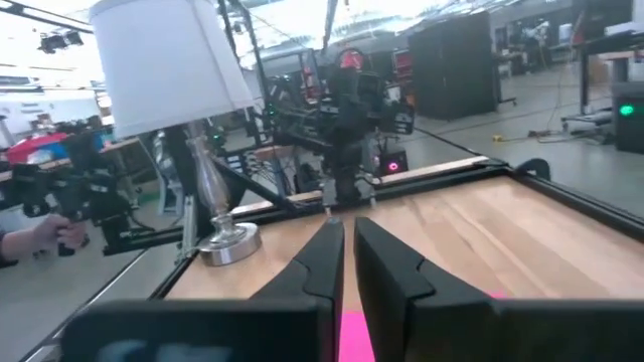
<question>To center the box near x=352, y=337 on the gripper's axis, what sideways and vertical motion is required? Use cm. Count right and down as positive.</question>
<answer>2.4, 24.0</answer>
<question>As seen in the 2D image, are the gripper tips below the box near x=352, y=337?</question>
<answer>no</answer>
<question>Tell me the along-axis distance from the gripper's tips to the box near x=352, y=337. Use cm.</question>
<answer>18.6</answer>
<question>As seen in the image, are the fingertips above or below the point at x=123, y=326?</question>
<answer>above</answer>
